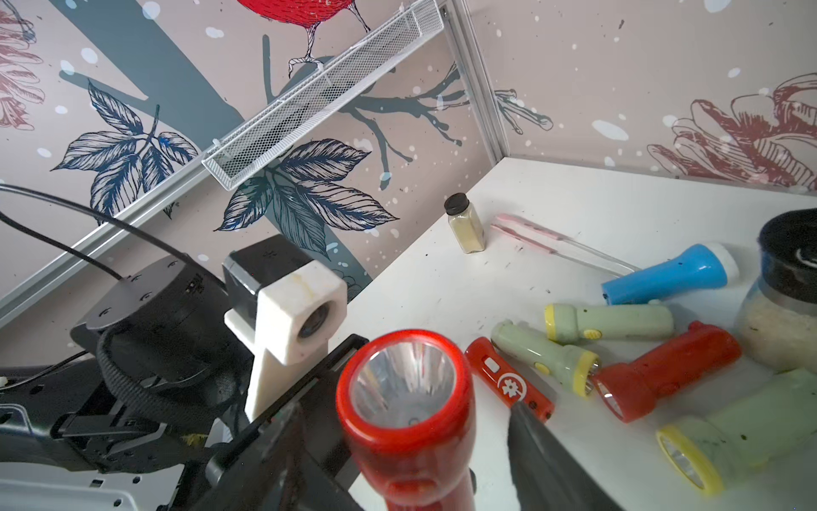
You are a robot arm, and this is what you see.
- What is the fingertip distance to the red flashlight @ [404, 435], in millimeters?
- about 16 millimeters
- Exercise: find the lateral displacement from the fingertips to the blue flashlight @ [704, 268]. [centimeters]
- 31.4 centimeters right
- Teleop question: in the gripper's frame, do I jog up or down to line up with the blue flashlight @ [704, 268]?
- down
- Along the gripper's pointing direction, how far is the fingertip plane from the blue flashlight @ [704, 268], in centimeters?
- about 20.4 centimeters
